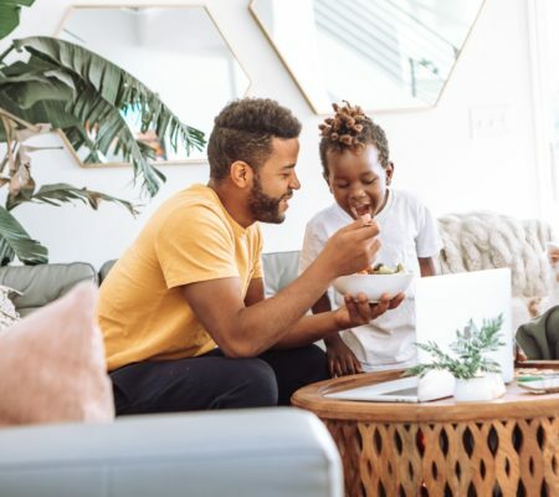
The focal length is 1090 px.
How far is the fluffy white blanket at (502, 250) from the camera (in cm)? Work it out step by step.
Edges: (439, 255), (553, 275)
Real size ≈ 38.7 cm
Size in the image = √((553 - 439)² + (275 - 255)²) = 116 px
Distance = focal length × real size / size in the image = 1090 × 38.7 / 116 = 363.6 cm
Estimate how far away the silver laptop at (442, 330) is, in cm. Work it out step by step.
Edges: (495, 269), (495, 397)
Real size ≈ 23.7 cm
Size in the image = 397 - 269 = 128 px
Distance = focal length × real size / size in the image = 1090 × 23.7 / 128 = 201.8 cm
